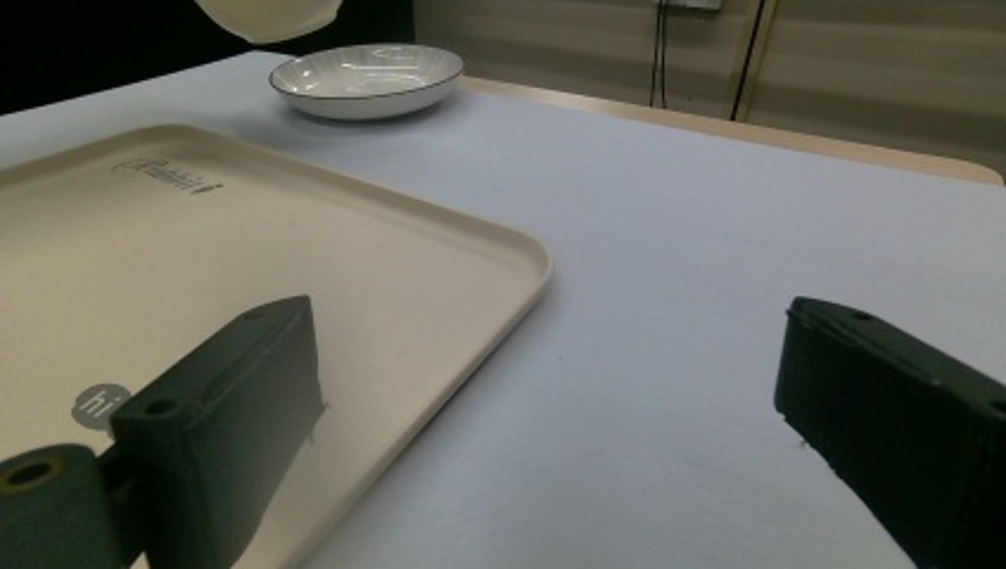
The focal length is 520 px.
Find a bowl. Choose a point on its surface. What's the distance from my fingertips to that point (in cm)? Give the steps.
Where the fingertips would meet: pixel (542, 314), depth ~ 11.2 cm
Bowl: pixel (357, 81), depth ~ 53.0 cm
Ahead = object depth - fingertip depth = 53.0 - 11.2 = 41.8 cm
Right of the fingertips ~ -15.8 cm
Down from the fingertips ~ -21.5 cm
Total distance = sqrt(ahead**2 + right**2 + down**2) = sqrt(41.8**2 + (-15.8)**2 + (-21.5)**2) = 49.6 cm
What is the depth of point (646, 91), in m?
1.409
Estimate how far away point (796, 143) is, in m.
0.455
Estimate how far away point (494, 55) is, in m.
1.578
